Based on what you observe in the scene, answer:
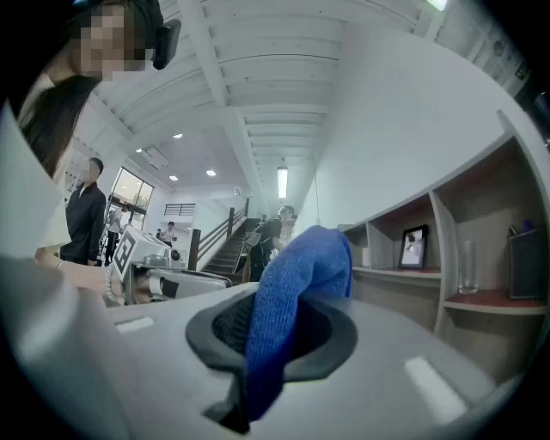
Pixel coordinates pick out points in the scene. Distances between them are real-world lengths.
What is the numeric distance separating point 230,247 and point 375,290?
3.70 meters

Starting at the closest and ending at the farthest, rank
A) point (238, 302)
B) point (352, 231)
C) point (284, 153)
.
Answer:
point (238, 302)
point (352, 231)
point (284, 153)

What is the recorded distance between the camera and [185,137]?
2.09 meters

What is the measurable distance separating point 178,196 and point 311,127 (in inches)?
190.07

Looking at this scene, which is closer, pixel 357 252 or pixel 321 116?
pixel 357 252

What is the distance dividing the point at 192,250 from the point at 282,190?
241.8 centimetres

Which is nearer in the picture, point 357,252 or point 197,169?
point 357,252

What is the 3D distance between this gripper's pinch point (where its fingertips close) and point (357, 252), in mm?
863

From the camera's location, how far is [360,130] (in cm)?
71.8

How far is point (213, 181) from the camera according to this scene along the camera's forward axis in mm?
3696

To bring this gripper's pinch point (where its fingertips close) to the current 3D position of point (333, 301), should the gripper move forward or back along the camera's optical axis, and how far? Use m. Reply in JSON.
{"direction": "back", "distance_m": 0.036}

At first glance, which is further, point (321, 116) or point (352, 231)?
point (321, 116)

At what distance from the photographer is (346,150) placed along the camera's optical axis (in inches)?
38.22

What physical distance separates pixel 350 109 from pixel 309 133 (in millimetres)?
1096

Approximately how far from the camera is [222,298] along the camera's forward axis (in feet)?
0.23

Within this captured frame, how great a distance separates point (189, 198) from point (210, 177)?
1356mm

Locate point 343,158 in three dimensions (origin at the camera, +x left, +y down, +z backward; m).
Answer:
(-0.608, -0.553, -1.048)

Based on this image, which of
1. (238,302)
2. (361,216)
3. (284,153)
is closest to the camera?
(238,302)

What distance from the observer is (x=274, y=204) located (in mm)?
4536

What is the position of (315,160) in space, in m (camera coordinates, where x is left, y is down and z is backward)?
(-0.655, -0.987, -2.023)

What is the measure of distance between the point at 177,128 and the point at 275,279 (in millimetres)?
2368

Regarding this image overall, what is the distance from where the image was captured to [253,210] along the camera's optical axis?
4670mm

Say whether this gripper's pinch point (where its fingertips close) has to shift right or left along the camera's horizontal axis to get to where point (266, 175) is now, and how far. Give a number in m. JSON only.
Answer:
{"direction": "left", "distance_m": 0.229}

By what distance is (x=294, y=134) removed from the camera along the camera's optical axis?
1838mm

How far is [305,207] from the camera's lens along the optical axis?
3.09 m

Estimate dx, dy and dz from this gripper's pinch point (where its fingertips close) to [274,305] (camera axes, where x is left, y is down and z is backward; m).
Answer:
(-0.006, 0.001, 0.035)

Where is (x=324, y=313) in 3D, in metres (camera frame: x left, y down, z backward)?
(-0.027, 0.053, -0.061)
